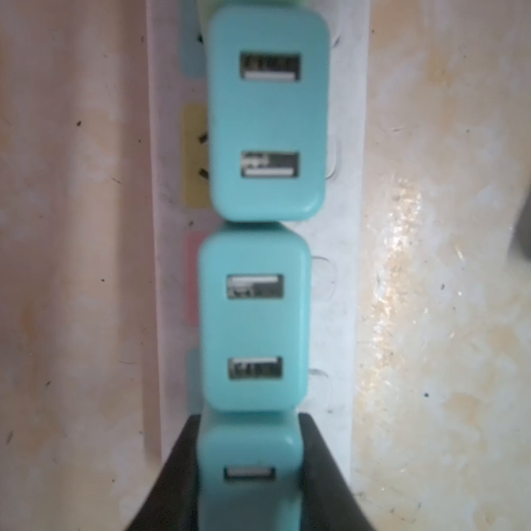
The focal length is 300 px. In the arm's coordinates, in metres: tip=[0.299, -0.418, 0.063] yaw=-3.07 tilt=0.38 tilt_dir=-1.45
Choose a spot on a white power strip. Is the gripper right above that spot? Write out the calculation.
White power strip: at (186, 216)
Spot straight below the gripper: (247, 435)
Offset right in the picture ≈ -0.023 m
Offset up in the picture ≈ 0.065 m
Picture right, in the arm's axes = (cos(yaw), sin(yaw)) = (cos(-3.07), sin(-3.07)) = (-0.997, -0.072)
Picture up, in the arm's axes = (-sin(yaw), cos(yaw)) = (0.072, -0.997)
Move = offset right × picture right + offset up × picture up = -0.023 × (-0.997, -0.072) + 0.065 × (0.072, -0.997) = (0.028, -0.063) m
Goal = tip + move = (0.299, -0.418) + (0.028, -0.063) = (0.327, -0.481) m
Length of the move = √(0.028² + (-0.063)²) = 0.069 m
Lined up (within 0.02 m)? 0.069 ≥ 0.02, so no
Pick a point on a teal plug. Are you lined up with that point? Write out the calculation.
Teal plug: at (253, 259)
Spot straight below the gripper: (247, 435)
Offset right in the picture ≈ 0.001 m
Offset up in the picture ≈ 0.054 m
Picture right, in the arm's axes = (cos(yaw), sin(yaw)) = (cos(-3.07), sin(-3.07)) = (-0.997, -0.072)
Picture up, in the arm's axes = (-sin(yaw), cos(yaw)) = (0.072, -0.997)
Move = offset right × picture right + offset up × picture up = 0.001 × (-0.997, -0.072) + 0.054 × (0.072, -0.997) = (0.003, -0.054) m
Goal = tip + move = (0.299, -0.418) + (0.003, -0.054) = (0.302, -0.472) m
Length of the move = √(0.003² + (-0.054)²) = 0.054 m
Lined up (within 0.02 m)? 0.054 ≥ 0.02, so no
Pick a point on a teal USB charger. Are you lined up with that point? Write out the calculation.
Teal USB charger: at (268, 43)
Spot straight below the gripper: (247, 435)
Offset right in the picture ≈ 0.004 m
Offset up in the picture ≈ 0.094 m
Picture right, in the arm's axes = (cos(yaw), sin(yaw)) = (cos(-3.07), sin(-3.07)) = (-0.997, -0.072)
Picture up, in the arm's axes = (-sin(yaw), cos(yaw)) = (0.072, -0.997)
Move = offset right × picture right + offset up × picture up = 0.004 × (-0.997, -0.072) + 0.094 × (0.072, -0.997) = (0.003, -0.094) m
Goal = tip + move = (0.299, -0.418) + (0.003, -0.094) = (0.302, -0.512) m
Length of the move = √(0.003² + (-0.094)²) = 0.094 m
Lined up (within 0.02 m)? 0.094 ≥ 0.02, so no
